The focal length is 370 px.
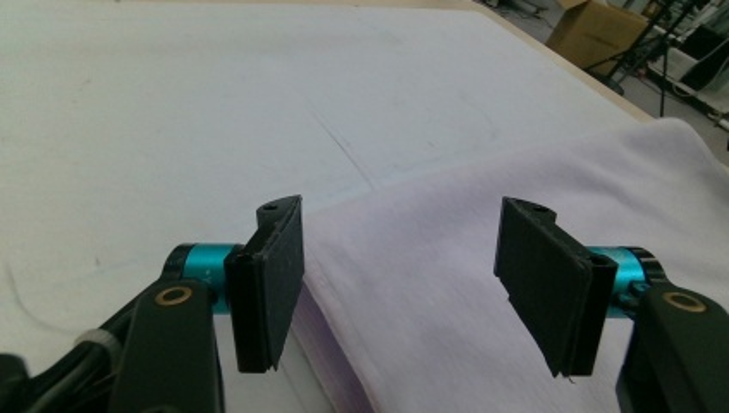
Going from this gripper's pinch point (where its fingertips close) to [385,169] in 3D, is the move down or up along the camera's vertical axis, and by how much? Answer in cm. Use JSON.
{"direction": "up", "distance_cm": 2.6}

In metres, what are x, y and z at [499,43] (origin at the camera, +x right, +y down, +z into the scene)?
(0.152, -0.180, 0.413)

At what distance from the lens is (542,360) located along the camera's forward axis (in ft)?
0.492

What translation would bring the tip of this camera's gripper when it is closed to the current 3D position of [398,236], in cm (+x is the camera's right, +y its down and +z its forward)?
(0.5, 0.7, 5.5)

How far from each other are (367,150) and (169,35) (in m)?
0.150

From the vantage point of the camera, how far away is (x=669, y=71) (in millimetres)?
2584

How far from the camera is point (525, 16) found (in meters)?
2.839

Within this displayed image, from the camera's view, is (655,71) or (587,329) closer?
(587,329)

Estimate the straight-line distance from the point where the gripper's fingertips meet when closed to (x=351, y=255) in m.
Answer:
0.043

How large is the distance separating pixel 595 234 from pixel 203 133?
0.222 m

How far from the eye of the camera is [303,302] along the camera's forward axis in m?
0.137

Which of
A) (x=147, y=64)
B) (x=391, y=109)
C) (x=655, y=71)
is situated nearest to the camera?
(x=147, y=64)

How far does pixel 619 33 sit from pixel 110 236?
2.866 m

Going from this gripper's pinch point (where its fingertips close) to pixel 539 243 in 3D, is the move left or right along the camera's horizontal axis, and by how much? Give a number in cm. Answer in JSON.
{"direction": "right", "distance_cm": 2.9}

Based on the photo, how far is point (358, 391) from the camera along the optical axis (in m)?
0.124

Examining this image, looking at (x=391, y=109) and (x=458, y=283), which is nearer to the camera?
(x=458, y=283)

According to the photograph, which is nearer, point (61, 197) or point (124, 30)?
point (61, 197)

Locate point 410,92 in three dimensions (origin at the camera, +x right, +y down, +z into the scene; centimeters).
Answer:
(3.4, -8.3, 27.3)

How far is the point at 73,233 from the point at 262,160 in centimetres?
8.1

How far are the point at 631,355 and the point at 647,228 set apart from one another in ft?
0.700

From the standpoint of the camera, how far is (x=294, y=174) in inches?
7.23

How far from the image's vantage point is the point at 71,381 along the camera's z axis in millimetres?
53

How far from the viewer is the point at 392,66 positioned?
294mm

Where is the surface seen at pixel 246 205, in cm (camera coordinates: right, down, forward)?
(-5.1, 0.0, 16.2)

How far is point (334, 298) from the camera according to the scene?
137mm

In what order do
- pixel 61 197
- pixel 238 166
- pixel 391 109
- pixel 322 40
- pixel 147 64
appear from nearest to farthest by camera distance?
pixel 61 197, pixel 238 166, pixel 147 64, pixel 391 109, pixel 322 40

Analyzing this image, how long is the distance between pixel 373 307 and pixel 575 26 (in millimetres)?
2762
